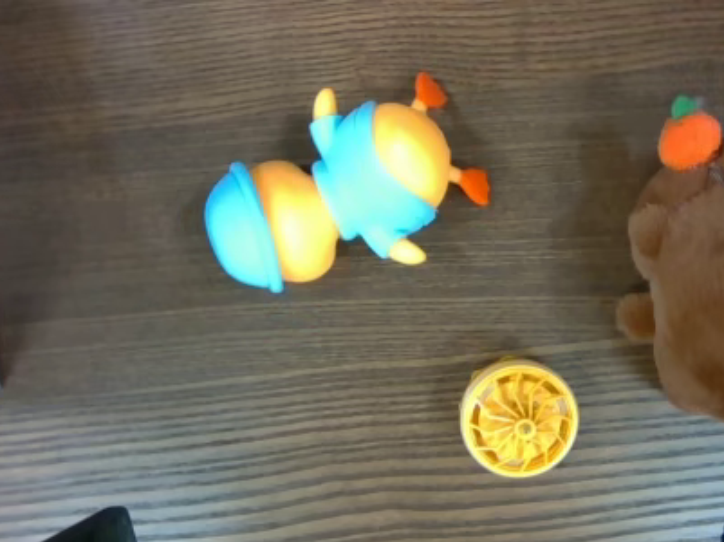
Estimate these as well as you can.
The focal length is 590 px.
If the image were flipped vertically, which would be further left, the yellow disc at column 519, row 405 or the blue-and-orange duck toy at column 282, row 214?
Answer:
The blue-and-orange duck toy
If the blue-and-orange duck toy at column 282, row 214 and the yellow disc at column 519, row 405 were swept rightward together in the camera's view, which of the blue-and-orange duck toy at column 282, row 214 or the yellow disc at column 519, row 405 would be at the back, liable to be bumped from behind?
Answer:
The blue-and-orange duck toy
